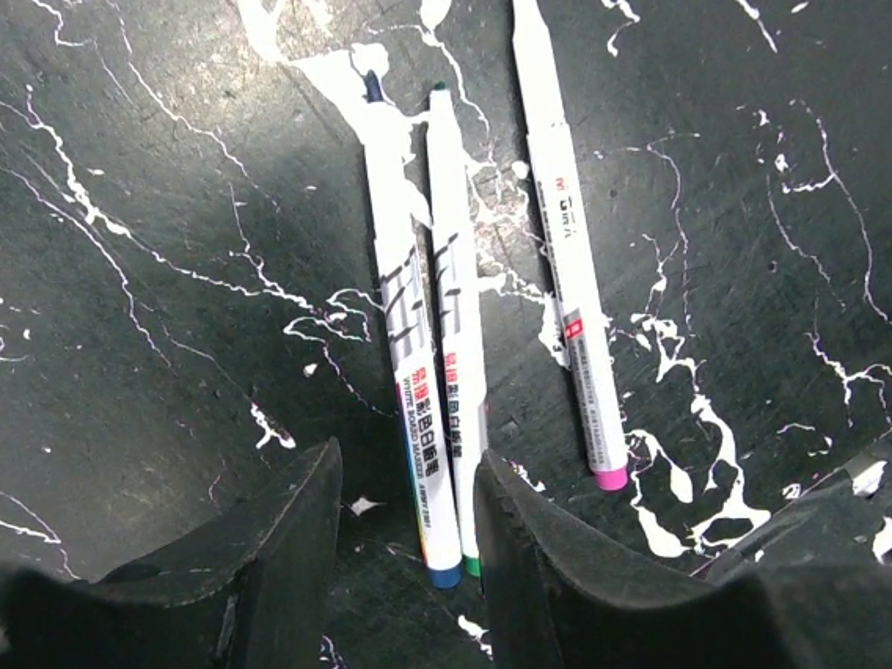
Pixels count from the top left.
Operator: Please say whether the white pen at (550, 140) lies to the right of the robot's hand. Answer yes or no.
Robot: Yes.
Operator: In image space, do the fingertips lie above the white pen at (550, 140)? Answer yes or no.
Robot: No.
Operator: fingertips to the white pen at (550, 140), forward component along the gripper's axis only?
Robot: The white pen at (550, 140) is 2.0 in ahead.
